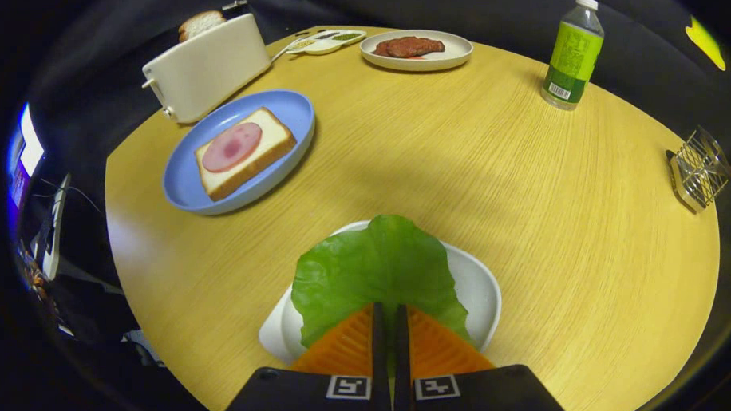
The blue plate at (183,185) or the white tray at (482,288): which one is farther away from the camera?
blue plate
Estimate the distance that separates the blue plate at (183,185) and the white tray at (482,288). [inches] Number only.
12.9
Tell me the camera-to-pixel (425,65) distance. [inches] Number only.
13.0
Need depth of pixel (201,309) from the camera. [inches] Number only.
7.1
